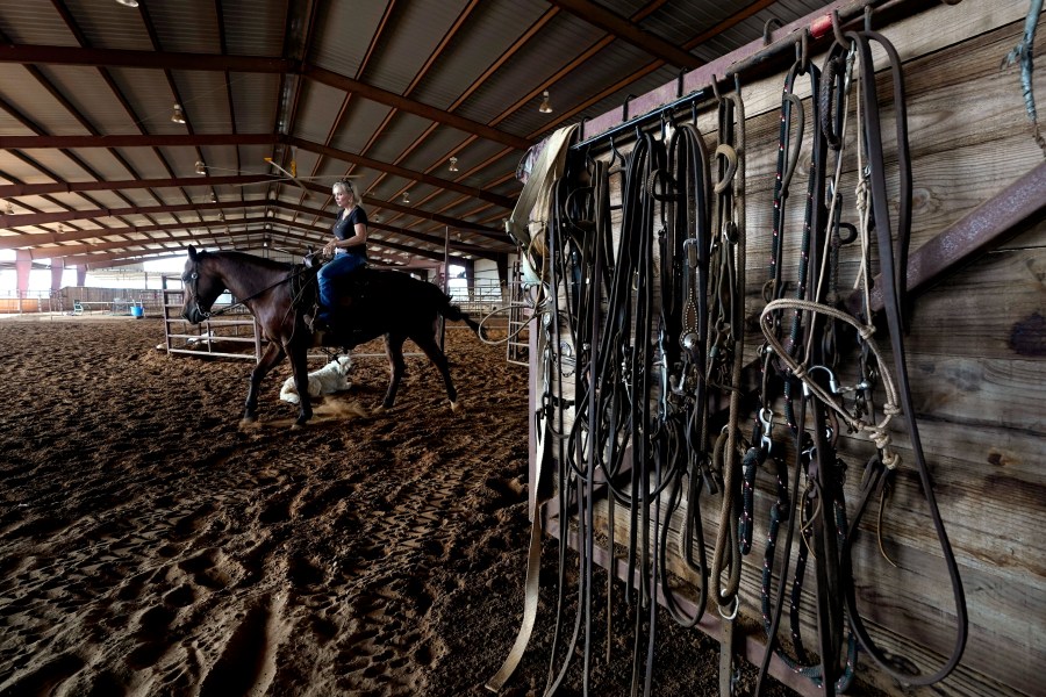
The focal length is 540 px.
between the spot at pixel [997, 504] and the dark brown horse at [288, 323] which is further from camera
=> dark brown horse at [288, 323]
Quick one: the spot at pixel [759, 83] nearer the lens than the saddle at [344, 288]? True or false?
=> True.
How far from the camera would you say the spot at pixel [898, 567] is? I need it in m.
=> 1.60
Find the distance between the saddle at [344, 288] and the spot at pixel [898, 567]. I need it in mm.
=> 3935
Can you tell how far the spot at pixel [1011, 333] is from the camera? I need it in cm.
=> 145
